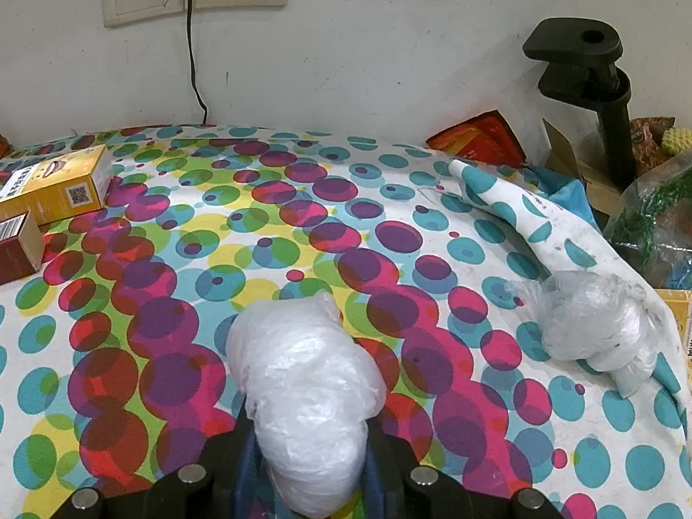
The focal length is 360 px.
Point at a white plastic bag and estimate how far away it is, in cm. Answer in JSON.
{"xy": [310, 385], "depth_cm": 9.5}
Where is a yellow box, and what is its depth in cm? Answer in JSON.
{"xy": [70, 185], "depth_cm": 19.0}
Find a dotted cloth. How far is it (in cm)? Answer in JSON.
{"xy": [424, 301], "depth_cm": 16.9}
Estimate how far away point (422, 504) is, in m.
0.070
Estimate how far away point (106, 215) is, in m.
0.208
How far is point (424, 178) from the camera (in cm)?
24.9
